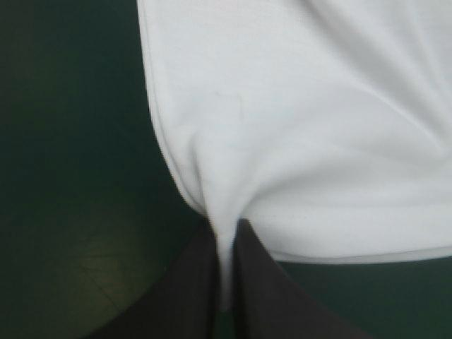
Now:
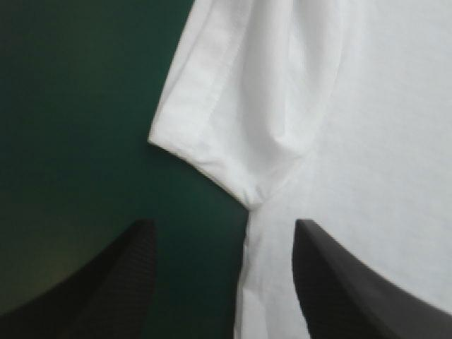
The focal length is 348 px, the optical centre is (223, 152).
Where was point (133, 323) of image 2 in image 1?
on the gripper
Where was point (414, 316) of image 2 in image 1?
on the gripper
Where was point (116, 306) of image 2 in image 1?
on the gripper
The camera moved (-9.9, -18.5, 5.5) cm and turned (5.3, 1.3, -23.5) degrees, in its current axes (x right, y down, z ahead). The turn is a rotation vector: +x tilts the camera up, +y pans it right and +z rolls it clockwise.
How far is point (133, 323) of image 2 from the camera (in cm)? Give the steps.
In image 1: it moves with the camera, so can't triangulate
Depth ≈ 9.6 cm
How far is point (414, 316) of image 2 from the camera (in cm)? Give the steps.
In image 1: it moves with the camera, so can't triangulate
Depth ≈ 6.5 cm
